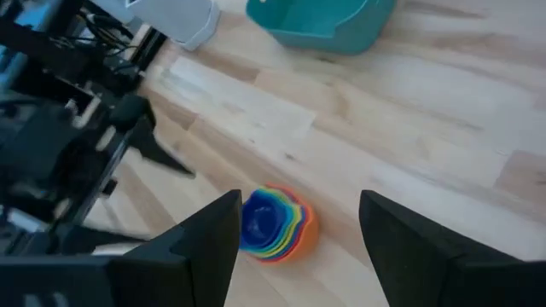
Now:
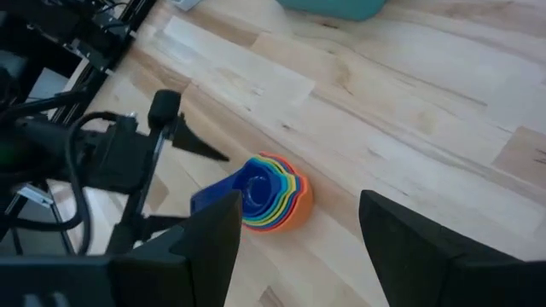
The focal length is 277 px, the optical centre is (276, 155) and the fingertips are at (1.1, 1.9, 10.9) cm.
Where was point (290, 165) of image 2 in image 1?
[295, 196]
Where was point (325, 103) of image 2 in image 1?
[326, 133]
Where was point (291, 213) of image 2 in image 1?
[297, 243]
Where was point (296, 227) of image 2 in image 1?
[303, 257]
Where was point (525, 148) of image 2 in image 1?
[525, 171]
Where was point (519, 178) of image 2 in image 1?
[522, 200]
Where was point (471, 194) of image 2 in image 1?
[475, 217]
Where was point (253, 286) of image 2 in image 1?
out of view
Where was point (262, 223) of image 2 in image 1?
[269, 254]
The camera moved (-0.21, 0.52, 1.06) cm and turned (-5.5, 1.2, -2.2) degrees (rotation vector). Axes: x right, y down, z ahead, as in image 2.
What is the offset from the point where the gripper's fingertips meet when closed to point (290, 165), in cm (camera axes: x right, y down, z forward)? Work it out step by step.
In image 1: (295, 196)
Lens distortion: small
With the camera's turn undone = (295, 196) rotated by (5.5, -1.2, 2.2) degrees = (288, 170)
Shift in y = 170 - 165 = 5 px, too small to triangulate
Estimated depth ≈ 30.6 cm
Right of the camera = (x - centre x) · depth / focal length = (290 - 276) · 30.6 / 277 = 1.5 cm
Down from the camera = (y - centre y) · depth / focal length = (165 - 155) · 30.6 / 277 = 1.1 cm
From the fingertips = (right, down, depth) - fingertips = (1.5, 1.1, 30.6) - (1.1, 1.9, 10.9) = (0.4, -0.8, 19.7) cm
Between the fingers? no
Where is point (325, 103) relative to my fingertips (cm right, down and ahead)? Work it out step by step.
In image 1: (326, 133)
Lens distortion: small
With the camera's turn undone = (326, 133) rotated by (5.5, -1.2, 2.2) degrees = (322, 108)
Shift in y = 108 - 103 = 5 px, too small to triangulate
Estimated depth ≈ 35.8 cm
Right of the camera = (x - centre x) · depth / focal length = (325 - 276) · 35.8 / 277 = 6.3 cm
Down from the camera = (y - centre y) · depth / focal length = (103 - 155) · 35.8 / 277 = -6.7 cm
From the fingertips = (right, down, depth) - fingertips = (6.3, -6.7, 35.8) - (1.1, 1.9, 10.9) = (5.2, -8.6, 24.9) cm
Between the fingers? no
